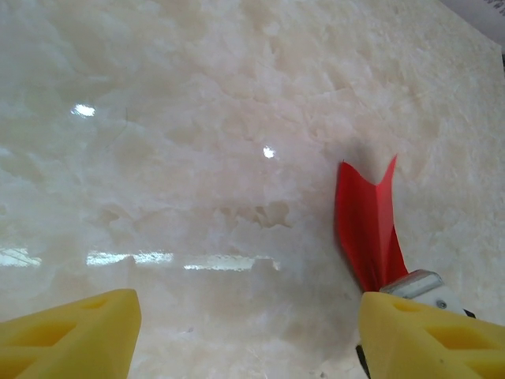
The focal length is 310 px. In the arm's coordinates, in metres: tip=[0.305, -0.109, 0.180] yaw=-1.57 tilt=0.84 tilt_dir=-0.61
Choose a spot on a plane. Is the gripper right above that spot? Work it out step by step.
Plane: pixel (367, 229)
Spot straight below the gripper: (128, 274)
Offset right in the image ≈ 0.252 m
Offset up in the image ≈ 0.045 m
Image right, in the arm's axes = (cos(yaw), sin(yaw)) = (cos(-1.57), sin(-1.57)) = (0.001, -1.000)
Image up, in the arm's axes = (-sin(yaw), cos(yaw)) = (1.000, 0.001)
Move = offset right × image right + offset up × image up = 0.252 × (0.001, -1.000) + 0.045 × (1.000, 0.001) = (0.045, -0.252) m
Goal = tip + move = (0.305, -0.109) + (0.045, -0.252) = (0.350, -0.361) m
Length of the move = √(0.045² + (-0.252)²) = 0.256 m
Lined up (within 0.02 m)? 0.256 ≥ 0.02, so no
